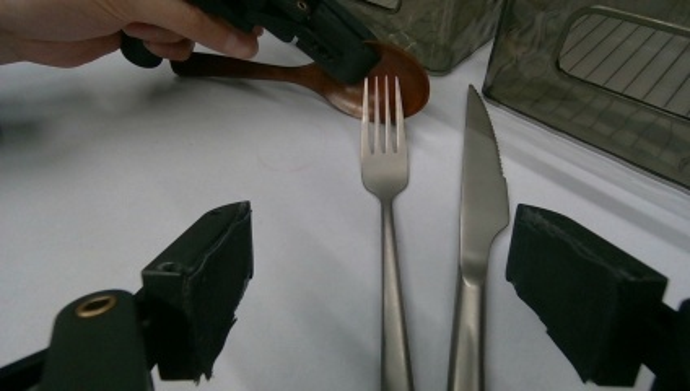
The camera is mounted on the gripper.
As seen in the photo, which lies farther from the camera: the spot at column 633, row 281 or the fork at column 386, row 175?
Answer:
fork at column 386, row 175
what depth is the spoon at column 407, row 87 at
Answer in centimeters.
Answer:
19.3
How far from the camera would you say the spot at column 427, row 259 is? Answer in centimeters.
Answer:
14.7
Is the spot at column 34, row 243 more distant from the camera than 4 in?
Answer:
yep
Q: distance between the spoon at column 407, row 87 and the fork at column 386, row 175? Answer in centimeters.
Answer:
5.5
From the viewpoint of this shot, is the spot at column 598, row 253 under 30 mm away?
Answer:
nope
